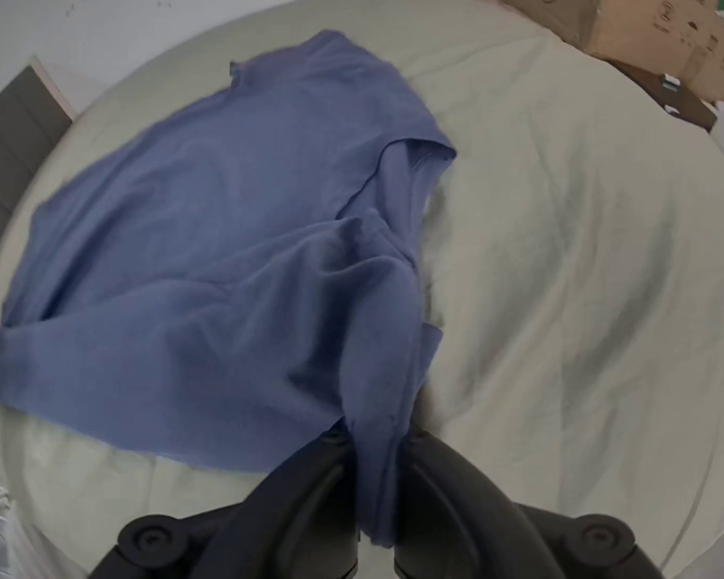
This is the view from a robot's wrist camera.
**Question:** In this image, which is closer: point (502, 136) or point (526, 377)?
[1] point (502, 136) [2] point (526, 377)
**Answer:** 2

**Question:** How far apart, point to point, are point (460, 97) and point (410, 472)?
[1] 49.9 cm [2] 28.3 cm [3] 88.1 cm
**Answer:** 2

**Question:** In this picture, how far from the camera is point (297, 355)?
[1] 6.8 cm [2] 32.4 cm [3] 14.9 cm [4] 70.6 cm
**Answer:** 3

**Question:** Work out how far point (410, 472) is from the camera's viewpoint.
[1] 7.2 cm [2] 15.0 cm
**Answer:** 1

